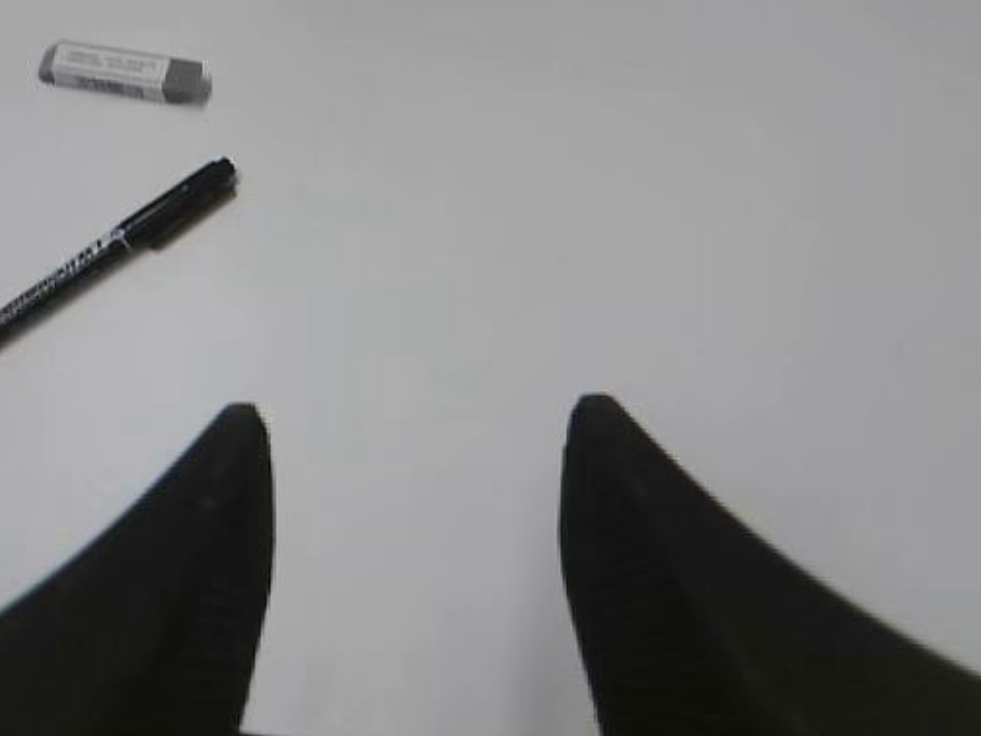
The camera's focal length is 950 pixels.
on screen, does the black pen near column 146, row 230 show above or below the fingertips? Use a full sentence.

In the 2D image, the black pen near column 146, row 230 is above the fingertips.

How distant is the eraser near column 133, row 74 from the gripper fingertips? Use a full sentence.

Right now, the eraser near column 133, row 74 is 29.7 centimetres from the gripper tips.

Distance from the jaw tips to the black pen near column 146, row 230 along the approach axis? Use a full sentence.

The black pen near column 146, row 230 lies ahead of the gripper tips, along the gripper axis, by 22.7 centimetres.

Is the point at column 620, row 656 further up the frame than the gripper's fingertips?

No.

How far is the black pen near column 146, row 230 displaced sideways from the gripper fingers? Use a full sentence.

The lateral move that lines the hand up with the black pen near column 146, row 230 is 9.7 centimetres to the left.

